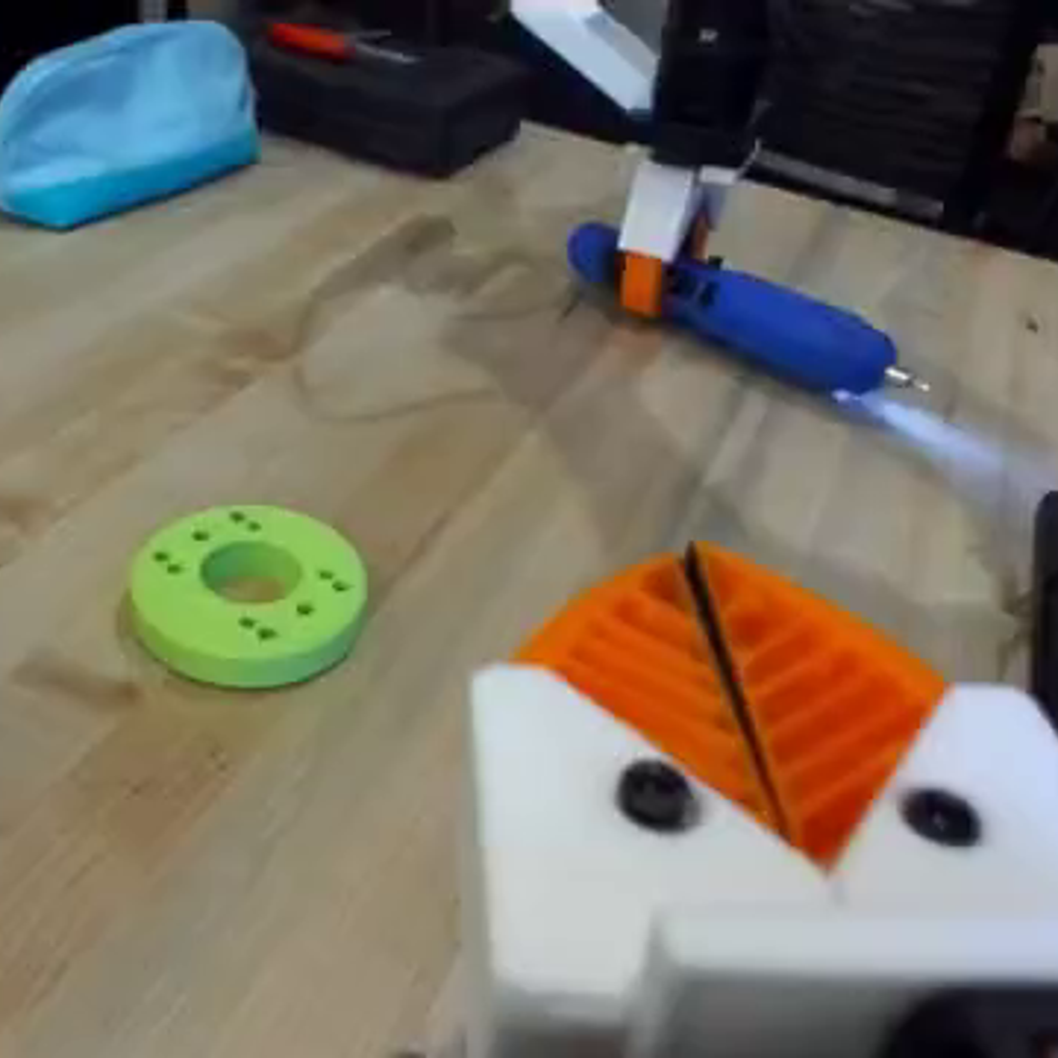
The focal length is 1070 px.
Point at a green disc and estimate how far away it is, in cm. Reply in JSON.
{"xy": [245, 571], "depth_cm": 42.0}
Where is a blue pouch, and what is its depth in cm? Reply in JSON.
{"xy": [121, 121], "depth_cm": 68.8}
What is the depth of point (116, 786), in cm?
34.3
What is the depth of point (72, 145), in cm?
66.2
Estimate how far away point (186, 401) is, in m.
0.528
